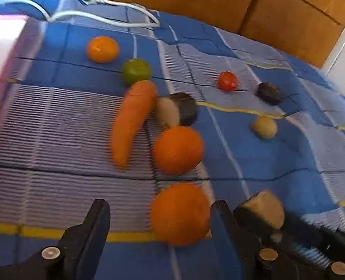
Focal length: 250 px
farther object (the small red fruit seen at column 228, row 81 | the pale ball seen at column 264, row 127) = the small red fruit
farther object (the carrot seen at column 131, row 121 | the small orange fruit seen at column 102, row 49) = the small orange fruit
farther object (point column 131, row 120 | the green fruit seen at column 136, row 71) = the green fruit seen at column 136, row 71
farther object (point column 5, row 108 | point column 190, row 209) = point column 5, row 108
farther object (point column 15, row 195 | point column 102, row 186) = point column 102, row 186
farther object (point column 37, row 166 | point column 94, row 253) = point column 37, row 166
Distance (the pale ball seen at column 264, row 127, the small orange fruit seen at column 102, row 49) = 0.209 m
